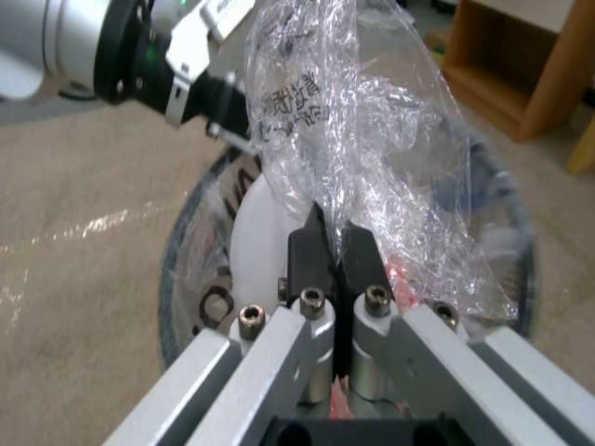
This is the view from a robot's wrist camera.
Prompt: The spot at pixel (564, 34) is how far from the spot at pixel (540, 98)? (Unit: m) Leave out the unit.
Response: 0.146

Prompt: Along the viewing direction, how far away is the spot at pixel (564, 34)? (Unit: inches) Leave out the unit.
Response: 35.9

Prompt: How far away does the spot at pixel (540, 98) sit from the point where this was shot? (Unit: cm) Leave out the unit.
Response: 99.7

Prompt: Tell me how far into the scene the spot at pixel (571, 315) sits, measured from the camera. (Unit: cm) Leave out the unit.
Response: 64.3

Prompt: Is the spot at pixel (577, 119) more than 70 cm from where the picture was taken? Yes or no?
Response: yes

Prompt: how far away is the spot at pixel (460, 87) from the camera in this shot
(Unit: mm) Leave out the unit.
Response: 1256

